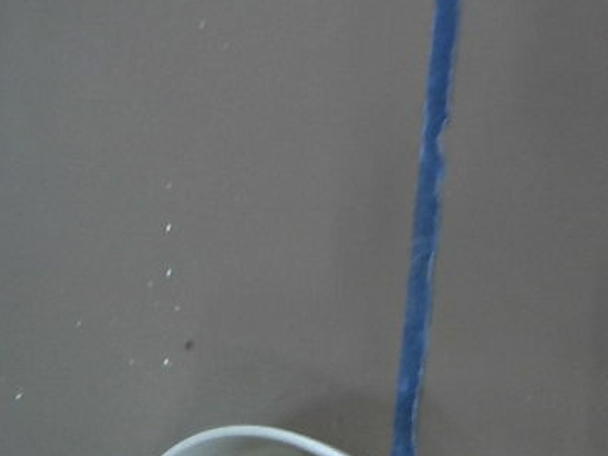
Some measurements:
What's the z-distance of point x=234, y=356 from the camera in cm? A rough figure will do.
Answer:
roughly 30 cm
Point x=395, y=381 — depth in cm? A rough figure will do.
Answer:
roughly 24 cm
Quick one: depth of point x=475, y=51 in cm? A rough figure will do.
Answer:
roughly 22 cm
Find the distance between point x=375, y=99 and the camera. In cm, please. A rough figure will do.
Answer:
roughly 25 cm
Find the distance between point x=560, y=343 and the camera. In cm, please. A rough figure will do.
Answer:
roughly 21 cm
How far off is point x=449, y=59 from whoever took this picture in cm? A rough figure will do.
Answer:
roughly 23 cm
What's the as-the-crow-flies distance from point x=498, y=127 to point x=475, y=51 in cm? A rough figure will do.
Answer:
roughly 3 cm
